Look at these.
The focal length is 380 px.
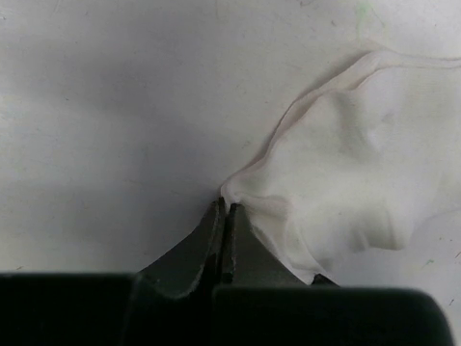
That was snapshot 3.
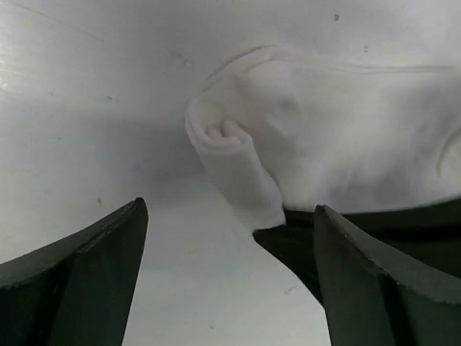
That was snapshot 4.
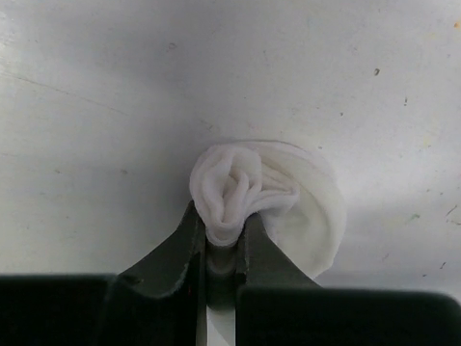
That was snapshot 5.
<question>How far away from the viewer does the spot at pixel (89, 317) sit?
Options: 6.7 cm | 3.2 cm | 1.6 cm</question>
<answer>3.2 cm</answer>
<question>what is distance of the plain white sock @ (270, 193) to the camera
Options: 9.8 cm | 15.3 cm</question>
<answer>15.3 cm</answer>
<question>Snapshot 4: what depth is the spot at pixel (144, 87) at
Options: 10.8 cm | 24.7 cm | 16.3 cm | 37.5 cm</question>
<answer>16.3 cm</answer>
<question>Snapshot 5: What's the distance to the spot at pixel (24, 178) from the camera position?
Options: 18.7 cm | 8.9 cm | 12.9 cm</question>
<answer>12.9 cm</answer>
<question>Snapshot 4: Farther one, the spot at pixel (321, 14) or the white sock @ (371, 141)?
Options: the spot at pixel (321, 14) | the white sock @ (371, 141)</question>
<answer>the white sock @ (371, 141)</answer>
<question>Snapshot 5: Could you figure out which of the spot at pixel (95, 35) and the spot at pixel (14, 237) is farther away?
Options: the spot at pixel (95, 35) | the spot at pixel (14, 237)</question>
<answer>the spot at pixel (14, 237)</answer>
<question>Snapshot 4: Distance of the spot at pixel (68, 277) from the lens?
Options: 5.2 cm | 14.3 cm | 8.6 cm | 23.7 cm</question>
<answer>8.6 cm</answer>
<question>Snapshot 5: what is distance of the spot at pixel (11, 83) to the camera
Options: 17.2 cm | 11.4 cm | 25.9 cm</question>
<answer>11.4 cm</answer>
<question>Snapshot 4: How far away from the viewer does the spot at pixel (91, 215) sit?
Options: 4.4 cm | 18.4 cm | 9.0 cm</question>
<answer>18.4 cm</answer>
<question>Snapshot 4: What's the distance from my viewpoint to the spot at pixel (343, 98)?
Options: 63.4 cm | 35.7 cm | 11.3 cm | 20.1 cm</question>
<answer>20.1 cm</answer>
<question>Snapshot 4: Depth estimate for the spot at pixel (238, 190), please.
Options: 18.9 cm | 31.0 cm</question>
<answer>18.9 cm</answer>
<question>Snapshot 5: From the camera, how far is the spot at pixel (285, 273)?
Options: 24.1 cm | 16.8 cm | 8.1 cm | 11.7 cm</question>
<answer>8.1 cm</answer>
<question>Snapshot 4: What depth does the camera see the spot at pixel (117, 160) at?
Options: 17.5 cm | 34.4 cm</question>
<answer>17.5 cm</answer>
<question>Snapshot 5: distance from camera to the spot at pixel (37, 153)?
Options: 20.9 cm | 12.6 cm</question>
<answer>12.6 cm</answer>
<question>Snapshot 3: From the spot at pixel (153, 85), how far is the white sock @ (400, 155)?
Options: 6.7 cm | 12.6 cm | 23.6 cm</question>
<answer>12.6 cm</answer>
